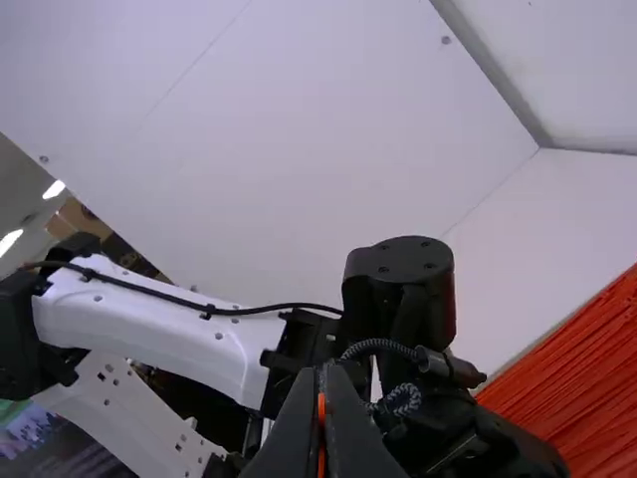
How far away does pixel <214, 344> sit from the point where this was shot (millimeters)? 281 millimeters
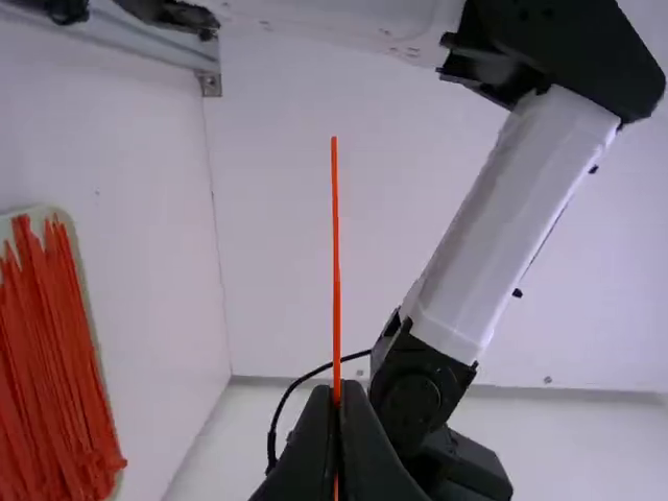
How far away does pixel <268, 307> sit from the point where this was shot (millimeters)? 893 millimeters
